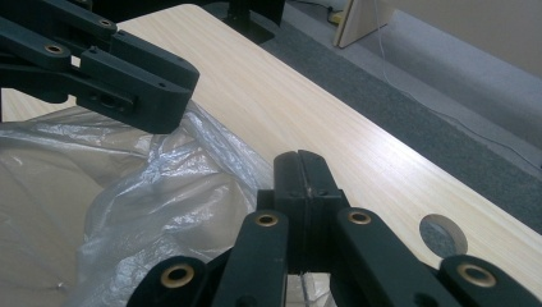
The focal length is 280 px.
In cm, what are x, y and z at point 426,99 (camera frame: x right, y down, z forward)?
(82.6, -28.8, 146.4)

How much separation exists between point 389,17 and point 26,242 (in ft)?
6.949

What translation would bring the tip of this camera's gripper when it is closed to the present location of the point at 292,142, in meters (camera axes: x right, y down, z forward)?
(0.018, -0.020, 0.232)

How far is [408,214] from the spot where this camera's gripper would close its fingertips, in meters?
0.244

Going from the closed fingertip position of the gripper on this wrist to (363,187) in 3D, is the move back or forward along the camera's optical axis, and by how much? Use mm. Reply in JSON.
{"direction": "forward", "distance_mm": 204}

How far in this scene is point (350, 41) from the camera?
5.576 ft

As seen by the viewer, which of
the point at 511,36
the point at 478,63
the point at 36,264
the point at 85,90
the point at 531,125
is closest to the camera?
the point at 85,90

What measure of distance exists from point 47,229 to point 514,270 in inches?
16.72

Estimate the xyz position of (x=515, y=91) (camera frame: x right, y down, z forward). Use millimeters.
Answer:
(1424, -360, 1601)

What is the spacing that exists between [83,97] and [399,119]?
4.716 ft

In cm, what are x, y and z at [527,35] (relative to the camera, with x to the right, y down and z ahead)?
(100.1, -46.2, 108.0)

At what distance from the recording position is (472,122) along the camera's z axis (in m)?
1.394

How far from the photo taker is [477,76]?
5.426ft

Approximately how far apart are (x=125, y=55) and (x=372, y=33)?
1.987 m

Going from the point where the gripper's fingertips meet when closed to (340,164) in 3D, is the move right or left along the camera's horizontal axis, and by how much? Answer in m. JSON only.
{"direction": "right", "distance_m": 0.075}

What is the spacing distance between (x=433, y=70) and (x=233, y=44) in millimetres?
1591

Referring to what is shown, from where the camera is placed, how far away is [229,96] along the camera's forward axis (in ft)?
1.247

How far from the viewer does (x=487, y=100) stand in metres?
1.522

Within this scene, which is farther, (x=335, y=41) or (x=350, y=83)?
(x=335, y=41)

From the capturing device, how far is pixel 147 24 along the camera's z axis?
0.463 metres

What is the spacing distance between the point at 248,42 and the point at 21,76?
404mm

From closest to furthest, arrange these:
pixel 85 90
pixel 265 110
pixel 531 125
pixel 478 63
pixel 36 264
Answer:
1. pixel 85 90
2. pixel 36 264
3. pixel 265 110
4. pixel 531 125
5. pixel 478 63

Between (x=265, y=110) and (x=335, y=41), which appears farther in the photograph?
(x=335, y=41)

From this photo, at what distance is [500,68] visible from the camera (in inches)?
68.30

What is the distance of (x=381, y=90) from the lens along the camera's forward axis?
1.465 metres

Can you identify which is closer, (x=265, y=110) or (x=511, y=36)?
(x=265, y=110)

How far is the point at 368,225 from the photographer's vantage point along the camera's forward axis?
6.6 centimetres
